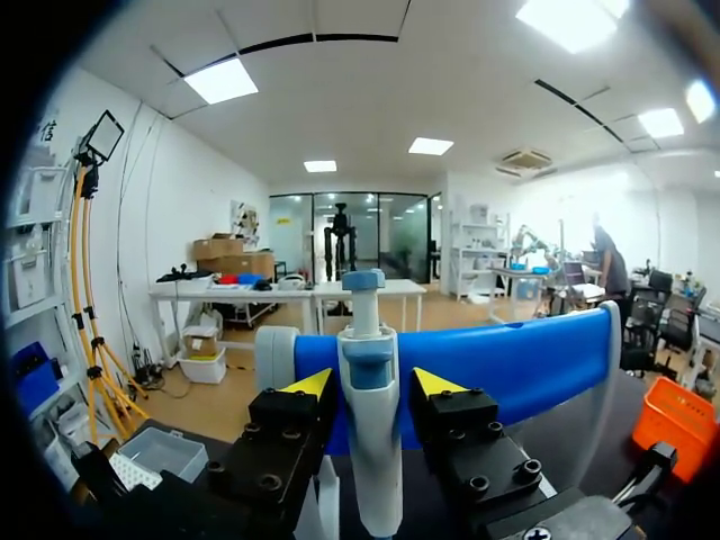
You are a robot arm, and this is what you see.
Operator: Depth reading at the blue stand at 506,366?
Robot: 0.4 feet.
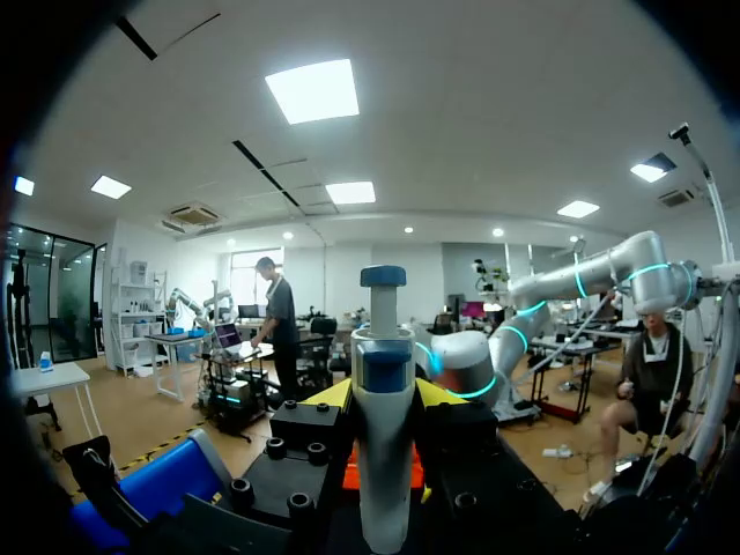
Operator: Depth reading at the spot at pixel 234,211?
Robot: 10.6 feet.
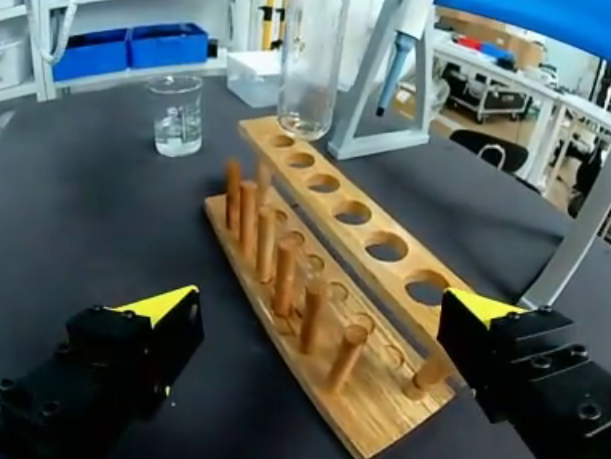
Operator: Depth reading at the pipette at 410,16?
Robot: 0.9 feet.
